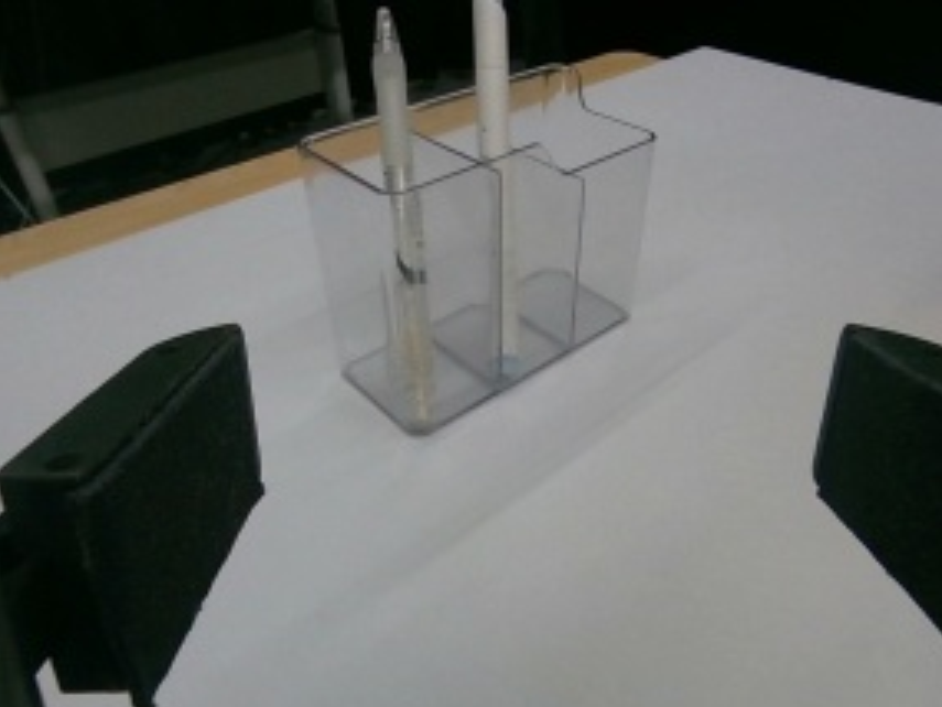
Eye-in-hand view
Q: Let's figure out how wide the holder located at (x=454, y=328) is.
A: Around 132 millimeters across.
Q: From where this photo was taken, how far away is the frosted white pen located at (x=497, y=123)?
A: Roughly 280 millimeters from the viewpoint.
